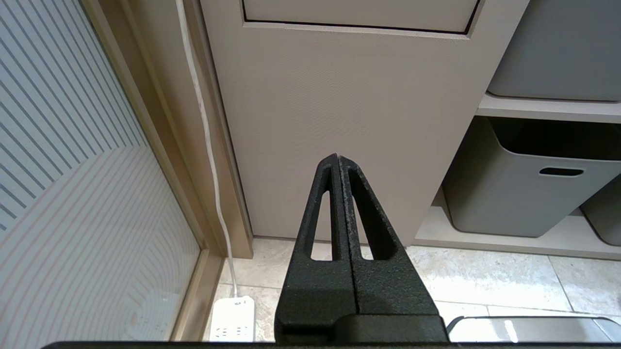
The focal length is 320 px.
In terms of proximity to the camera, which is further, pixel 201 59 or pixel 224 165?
pixel 224 165

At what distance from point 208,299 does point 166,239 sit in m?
0.245

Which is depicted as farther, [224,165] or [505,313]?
[505,313]

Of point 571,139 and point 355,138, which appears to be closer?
point 355,138

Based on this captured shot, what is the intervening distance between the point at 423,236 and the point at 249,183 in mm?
477

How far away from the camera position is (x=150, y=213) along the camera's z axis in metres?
0.503

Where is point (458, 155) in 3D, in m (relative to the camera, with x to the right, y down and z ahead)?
(0.389, -0.062, 0.804)

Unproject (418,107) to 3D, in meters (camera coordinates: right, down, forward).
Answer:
(0.179, -0.117, 0.505)

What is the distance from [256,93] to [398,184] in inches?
13.34

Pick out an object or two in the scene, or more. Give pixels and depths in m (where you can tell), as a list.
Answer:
- white power strip (233, 319): 0.714 m
- white cable (208, 146)
- pale tiled floor (485, 276): 0.794 m

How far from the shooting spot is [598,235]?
32.15 inches

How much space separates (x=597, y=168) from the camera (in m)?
0.598

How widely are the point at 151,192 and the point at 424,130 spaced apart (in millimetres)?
461

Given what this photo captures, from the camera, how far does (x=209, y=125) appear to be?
0.513m

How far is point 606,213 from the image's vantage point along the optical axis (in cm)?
78.7

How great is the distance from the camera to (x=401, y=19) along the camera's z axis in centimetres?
42.1

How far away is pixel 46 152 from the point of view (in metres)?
0.302

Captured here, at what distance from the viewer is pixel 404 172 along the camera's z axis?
0.624 m
